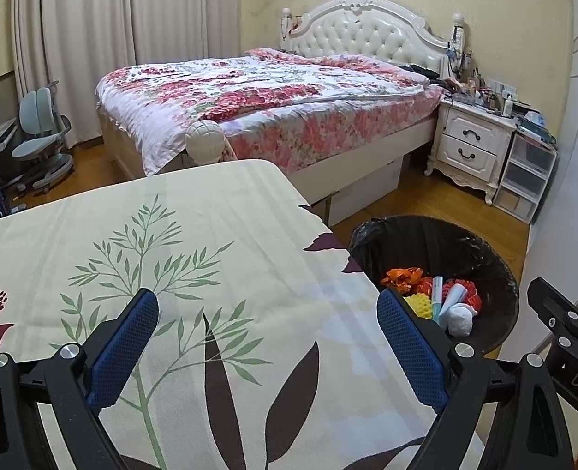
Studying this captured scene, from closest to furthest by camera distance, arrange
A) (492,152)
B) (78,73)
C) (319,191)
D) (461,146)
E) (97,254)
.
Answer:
1. (97,254)
2. (319,191)
3. (492,152)
4. (461,146)
5. (78,73)

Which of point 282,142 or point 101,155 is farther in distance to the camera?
point 101,155

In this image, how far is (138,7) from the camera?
180.2 cm

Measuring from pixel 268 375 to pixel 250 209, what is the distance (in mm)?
205

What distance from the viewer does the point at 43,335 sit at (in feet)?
0.56

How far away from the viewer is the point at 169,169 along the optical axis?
0.63 meters

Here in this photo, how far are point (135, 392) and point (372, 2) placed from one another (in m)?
2.71

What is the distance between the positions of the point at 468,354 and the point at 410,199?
5.499 ft

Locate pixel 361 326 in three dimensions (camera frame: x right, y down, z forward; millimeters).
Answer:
(60, 74, 219)

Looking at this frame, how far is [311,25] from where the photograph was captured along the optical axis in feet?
7.41

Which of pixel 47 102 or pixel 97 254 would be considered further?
pixel 47 102

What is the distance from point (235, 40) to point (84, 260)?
3.45 meters

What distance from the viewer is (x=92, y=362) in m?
0.06

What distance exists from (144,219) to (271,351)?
223 mm

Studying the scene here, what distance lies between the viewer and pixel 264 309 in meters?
0.23

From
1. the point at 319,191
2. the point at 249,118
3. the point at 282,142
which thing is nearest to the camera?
the point at 249,118

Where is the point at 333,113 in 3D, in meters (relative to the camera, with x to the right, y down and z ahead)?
(0.154, -0.406, 0.892)

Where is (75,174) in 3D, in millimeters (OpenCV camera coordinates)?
(-1751, -468, 1823)

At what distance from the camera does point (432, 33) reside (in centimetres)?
159.5

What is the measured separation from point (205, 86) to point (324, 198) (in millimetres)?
647

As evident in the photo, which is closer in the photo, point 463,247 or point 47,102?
point 463,247

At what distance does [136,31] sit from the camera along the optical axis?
6.382 feet

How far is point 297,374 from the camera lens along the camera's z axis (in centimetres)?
18.3
